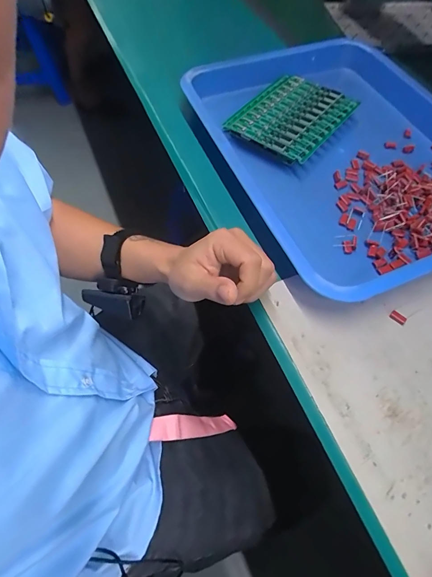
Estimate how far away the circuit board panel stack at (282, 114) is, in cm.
47.7
